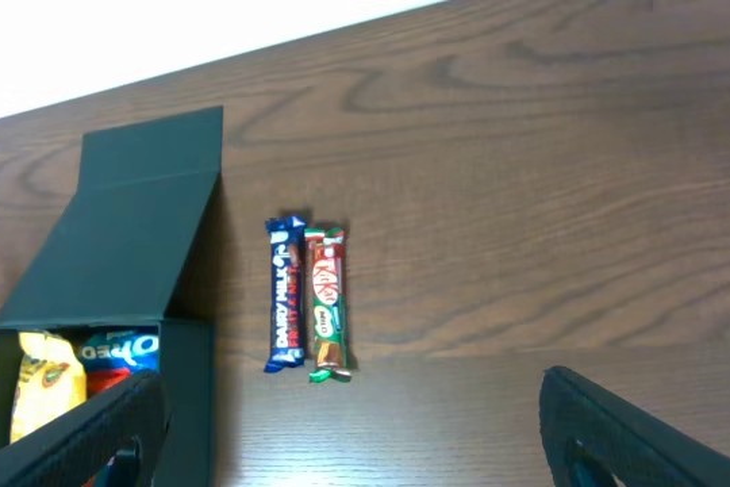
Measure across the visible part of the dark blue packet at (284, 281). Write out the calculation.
Physical span ≈ 13.9 cm
Endpoints: (284, 367), (285, 218)
Apparent span = sqrt((285 - 284)^2 + (367 - 218)^2) = 149 px
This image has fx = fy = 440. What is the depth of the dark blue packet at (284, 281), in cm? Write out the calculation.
Depth = focal length * physical span / apparent span = 440 * 13.9 / 149 = 41.0 cm
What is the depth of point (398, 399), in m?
0.38
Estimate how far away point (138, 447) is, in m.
0.09
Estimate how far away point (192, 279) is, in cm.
46.5
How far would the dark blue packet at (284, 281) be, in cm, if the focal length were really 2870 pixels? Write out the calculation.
Depth = focal length * physical span / apparent span = 2870 * 13.9 / 149 = 267.7 cm
